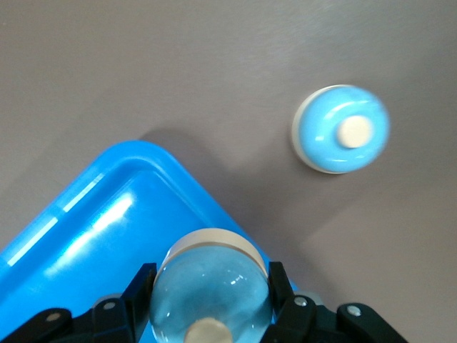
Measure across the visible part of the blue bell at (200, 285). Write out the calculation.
Actual span ~ 5.3 cm
Opposite edges: (153, 285), (268, 285)
Span in pixels = 268 - 153 = 115 px
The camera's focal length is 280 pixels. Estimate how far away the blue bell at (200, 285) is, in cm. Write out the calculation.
Depth = focal length * actual span / span in pixels = 280 * 5.3 / 115 = 12.9 cm
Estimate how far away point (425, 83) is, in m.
0.205
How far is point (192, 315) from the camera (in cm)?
11.5
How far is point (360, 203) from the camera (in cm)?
22.0
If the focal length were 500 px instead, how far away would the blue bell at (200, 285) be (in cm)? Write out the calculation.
Depth = focal length * actual span / span in pixels = 500 * 5.3 / 115 = 23.0 cm
